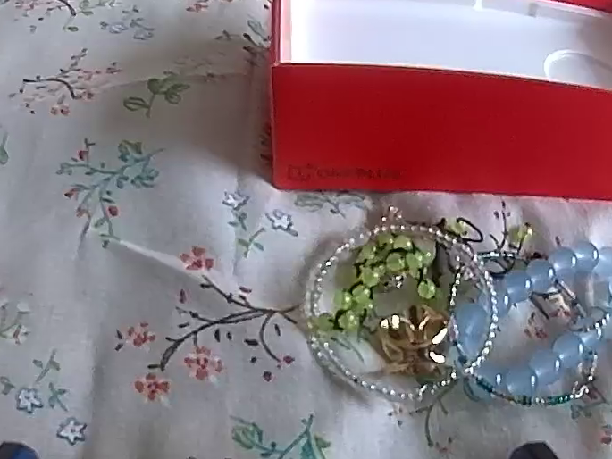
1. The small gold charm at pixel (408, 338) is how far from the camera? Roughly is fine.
Roughly 17 centimetres.
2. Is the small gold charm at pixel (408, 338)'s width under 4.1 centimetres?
Yes.
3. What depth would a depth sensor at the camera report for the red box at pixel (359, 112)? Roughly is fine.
The depth is 17 centimetres.
